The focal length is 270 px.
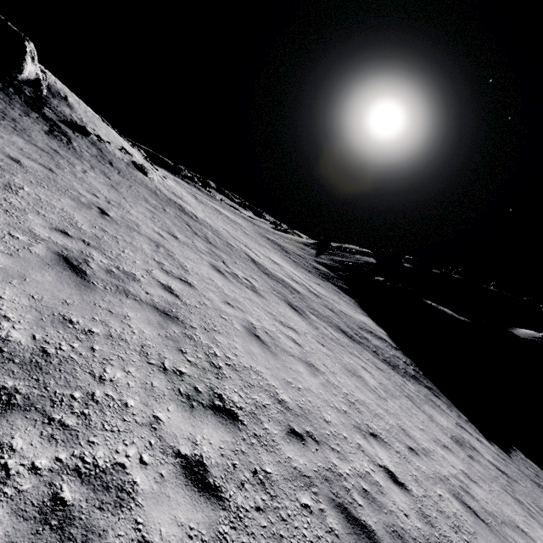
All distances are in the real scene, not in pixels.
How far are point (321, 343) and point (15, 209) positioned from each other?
9234 millimetres

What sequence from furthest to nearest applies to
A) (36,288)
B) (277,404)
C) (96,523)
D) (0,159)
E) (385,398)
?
(385,398) → (0,159) → (277,404) → (36,288) → (96,523)

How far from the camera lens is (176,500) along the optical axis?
2502 mm

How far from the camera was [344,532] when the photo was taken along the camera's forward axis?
3.32 meters

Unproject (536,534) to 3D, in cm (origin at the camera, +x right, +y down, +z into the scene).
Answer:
(652, 648, 668)

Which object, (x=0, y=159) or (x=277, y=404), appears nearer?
(x=277, y=404)

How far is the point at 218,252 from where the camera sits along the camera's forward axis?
521 inches

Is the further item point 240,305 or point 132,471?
point 240,305

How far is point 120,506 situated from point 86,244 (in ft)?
16.5

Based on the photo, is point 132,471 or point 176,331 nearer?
point 132,471

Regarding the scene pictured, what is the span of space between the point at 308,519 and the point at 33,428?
9.95 feet

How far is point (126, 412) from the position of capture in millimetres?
2953

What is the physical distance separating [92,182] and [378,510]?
12.3 metres

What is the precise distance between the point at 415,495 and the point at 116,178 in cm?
1574

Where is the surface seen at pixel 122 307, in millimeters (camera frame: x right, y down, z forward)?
(-2500, 605, 4559)

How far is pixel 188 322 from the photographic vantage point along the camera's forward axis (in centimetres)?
546

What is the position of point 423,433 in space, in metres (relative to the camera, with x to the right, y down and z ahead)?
(4.62, 4.91, 8.24)

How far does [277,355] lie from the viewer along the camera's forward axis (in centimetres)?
671

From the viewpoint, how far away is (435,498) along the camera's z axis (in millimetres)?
5336

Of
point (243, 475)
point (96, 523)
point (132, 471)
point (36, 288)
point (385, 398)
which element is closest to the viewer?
point (96, 523)

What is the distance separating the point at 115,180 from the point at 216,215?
14.7 meters

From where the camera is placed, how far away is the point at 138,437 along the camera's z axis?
9.18 feet

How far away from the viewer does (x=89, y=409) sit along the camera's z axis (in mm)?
2740
